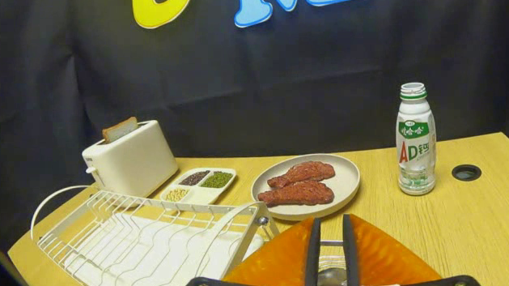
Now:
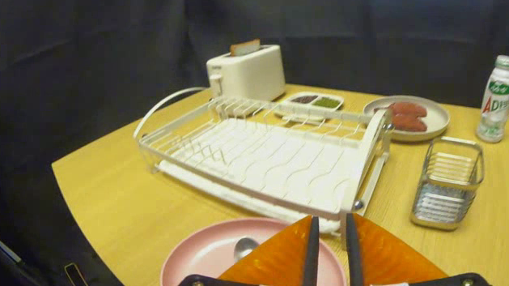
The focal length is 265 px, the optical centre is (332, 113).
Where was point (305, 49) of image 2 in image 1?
[191, 116]
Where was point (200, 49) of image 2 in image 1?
[99, 126]
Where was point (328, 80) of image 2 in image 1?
[224, 147]
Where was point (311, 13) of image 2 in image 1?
[188, 70]
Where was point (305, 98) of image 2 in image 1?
[195, 176]
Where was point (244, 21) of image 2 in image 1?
[127, 93]
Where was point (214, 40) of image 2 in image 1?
[106, 116]
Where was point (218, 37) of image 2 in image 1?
[109, 113]
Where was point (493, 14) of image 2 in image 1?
[394, 29]
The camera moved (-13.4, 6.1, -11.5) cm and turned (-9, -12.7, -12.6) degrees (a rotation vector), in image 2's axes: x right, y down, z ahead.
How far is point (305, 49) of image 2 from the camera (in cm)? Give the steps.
In image 1: (191, 116)
Lens distortion: too large to triangulate
Estimated depth: about 85.5 cm
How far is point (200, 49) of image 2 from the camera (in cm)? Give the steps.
In image 1: (99, 126)
Lens distortion: too large to triangulate
Estimated depth: about 99.6 cm
